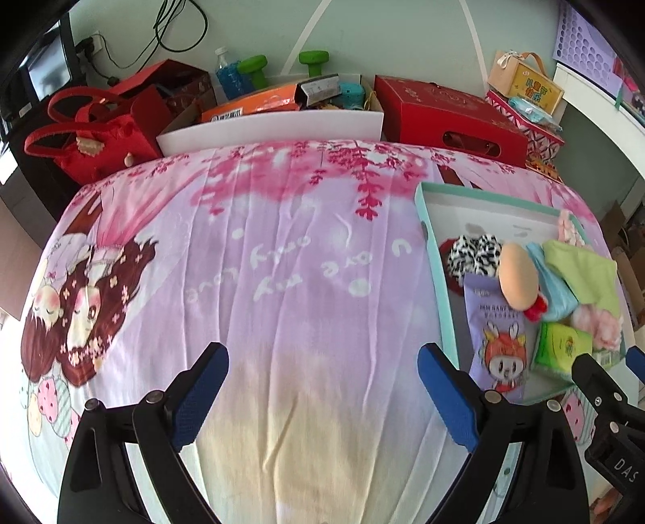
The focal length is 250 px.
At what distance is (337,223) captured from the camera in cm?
24.7

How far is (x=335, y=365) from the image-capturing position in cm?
17.5

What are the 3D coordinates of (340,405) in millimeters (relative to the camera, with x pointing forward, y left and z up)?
(159, -13, -91)

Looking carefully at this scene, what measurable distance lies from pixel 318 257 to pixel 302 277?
25mm

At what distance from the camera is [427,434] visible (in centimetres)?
14.4

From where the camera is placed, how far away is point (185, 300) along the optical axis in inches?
7.94

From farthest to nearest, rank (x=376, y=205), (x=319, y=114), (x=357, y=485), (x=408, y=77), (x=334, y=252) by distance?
(x=408, y=77), (x=319, y=114), (x=376, y=205), (x=334, y=252), (x=357, y=485)

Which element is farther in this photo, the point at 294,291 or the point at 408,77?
the point at 408,77

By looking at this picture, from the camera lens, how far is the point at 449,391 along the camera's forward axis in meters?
0.077

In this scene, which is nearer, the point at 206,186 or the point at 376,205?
the point at 376,205

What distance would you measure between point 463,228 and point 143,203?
1.385ft

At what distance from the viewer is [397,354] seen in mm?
177

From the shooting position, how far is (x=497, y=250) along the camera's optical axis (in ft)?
0.507

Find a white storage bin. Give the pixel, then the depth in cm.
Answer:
(274, 125), 34.0 cm

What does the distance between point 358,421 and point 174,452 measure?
138 mm

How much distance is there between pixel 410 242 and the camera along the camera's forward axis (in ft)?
0.769

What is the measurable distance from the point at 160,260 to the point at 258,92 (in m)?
0.333

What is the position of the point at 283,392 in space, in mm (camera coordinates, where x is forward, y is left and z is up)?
(164, 27, -83)
